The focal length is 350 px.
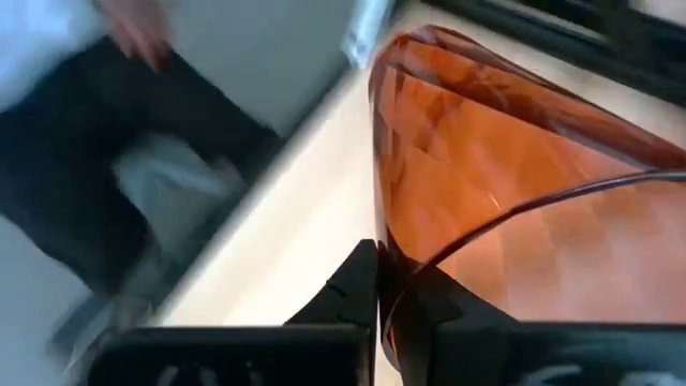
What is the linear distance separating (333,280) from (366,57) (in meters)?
0.315

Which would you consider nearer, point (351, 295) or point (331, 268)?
point (351, 295)

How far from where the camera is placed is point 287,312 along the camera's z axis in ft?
0.871

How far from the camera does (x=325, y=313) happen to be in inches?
2.41

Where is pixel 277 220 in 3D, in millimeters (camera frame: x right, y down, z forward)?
(-60, 22, 295)

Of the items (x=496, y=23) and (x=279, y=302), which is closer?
(x=279, y=302)

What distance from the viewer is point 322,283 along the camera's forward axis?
0.272 meters

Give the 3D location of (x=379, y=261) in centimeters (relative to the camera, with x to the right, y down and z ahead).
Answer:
(0.8, 1.7, 8.9)

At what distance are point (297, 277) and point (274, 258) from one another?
24mm

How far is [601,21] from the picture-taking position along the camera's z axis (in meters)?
0.323

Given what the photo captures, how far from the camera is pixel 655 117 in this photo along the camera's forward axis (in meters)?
0.302

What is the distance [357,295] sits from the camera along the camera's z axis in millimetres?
68

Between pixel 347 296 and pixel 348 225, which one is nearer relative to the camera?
pixel 347 296

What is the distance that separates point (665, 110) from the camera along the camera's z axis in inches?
11.96

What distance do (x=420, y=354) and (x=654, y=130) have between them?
1.153 ft

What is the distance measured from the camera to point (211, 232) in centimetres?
30.0

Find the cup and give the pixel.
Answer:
[504,183]

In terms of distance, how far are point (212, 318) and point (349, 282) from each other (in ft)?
0.766
